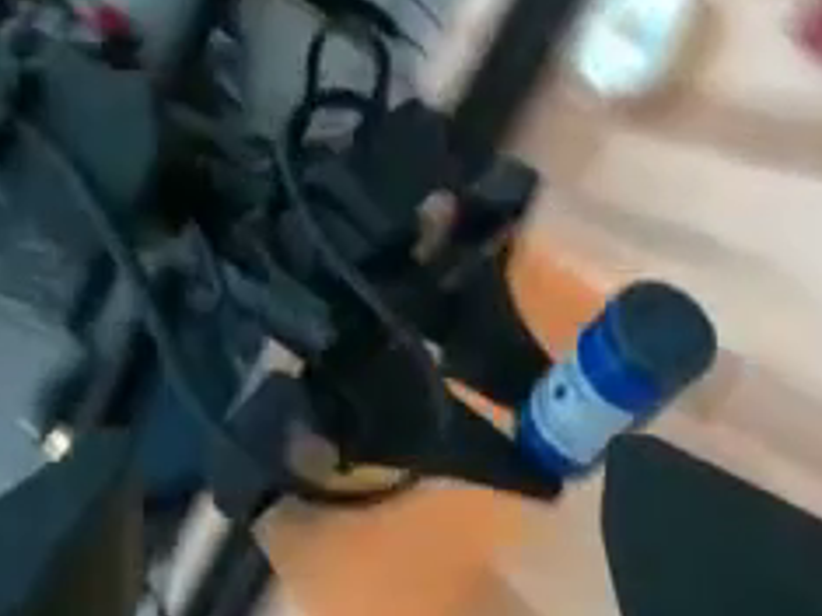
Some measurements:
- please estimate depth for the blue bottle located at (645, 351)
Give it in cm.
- About 33.7 centimetres.
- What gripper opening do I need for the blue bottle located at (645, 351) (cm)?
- About 3.0 centimetres.
